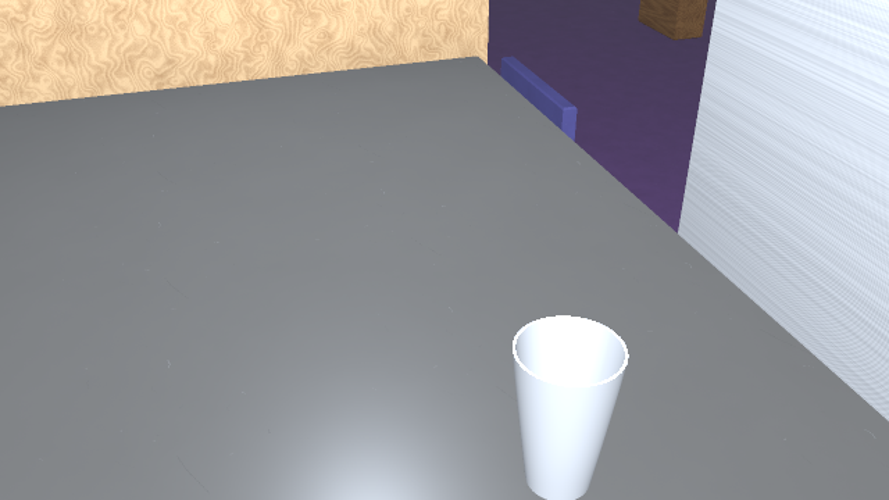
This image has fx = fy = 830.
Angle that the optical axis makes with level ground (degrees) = 31
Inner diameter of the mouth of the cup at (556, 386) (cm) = 4.8
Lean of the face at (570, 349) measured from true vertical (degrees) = 7
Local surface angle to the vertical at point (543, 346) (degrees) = 6
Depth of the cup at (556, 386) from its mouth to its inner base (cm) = 7.5
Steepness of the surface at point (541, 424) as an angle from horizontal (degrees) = 83
